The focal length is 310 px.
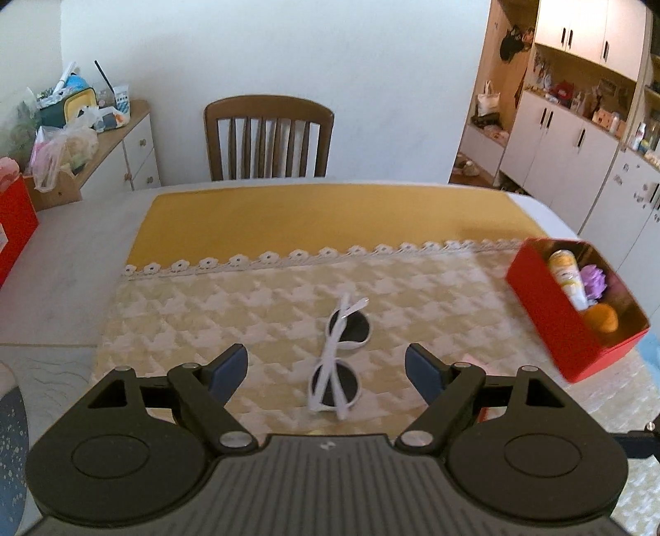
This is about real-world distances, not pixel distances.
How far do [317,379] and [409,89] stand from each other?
1.182 metres

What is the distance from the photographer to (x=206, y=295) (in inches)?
11.95

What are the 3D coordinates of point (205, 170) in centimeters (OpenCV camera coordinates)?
(-46.7, -40.2, 107.5)

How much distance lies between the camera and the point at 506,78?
2.184m

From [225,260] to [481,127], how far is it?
3072 millimetres

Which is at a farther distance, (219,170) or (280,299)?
(219,170)

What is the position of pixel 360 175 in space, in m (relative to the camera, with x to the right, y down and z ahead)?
(0.142, -0.423, 1.265)

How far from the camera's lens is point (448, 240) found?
0.410 m

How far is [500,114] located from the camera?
2424 millimetres

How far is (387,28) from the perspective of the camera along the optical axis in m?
0.836

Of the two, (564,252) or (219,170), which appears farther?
(219,170)

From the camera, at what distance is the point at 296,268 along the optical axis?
1.131 ft

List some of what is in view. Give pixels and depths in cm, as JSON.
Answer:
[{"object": "cluttered sideboard", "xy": [95, 140], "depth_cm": 52.3}, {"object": "wooden chair", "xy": [268, 140], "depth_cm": 103.3}, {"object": "red box", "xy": [573, 326], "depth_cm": 25.0}]

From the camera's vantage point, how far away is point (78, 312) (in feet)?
0.864

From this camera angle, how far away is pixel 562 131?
1.587m

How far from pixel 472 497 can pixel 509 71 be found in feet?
11.077

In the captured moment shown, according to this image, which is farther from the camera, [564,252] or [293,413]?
[564,252]

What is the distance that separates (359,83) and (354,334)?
104.0 centimetres
